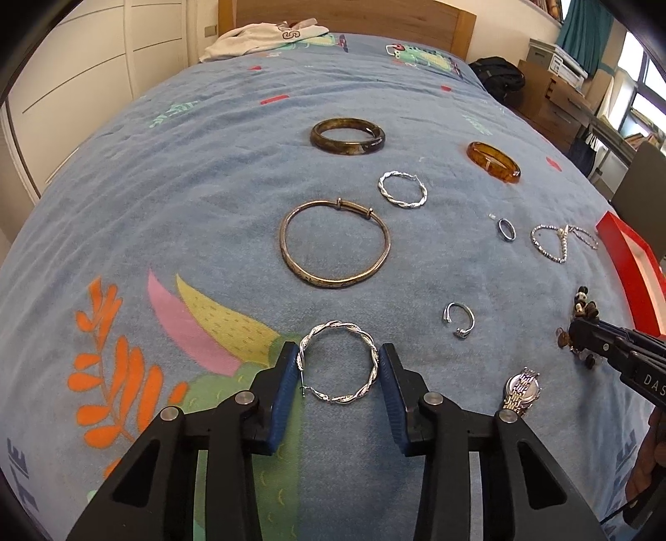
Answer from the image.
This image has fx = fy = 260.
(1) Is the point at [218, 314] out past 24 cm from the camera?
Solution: No
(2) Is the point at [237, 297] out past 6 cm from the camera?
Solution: Yes
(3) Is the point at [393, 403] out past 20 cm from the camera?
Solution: No
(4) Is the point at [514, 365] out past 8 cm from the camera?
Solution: Yes
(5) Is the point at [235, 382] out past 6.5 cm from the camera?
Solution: Yes
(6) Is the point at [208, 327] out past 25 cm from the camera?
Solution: No
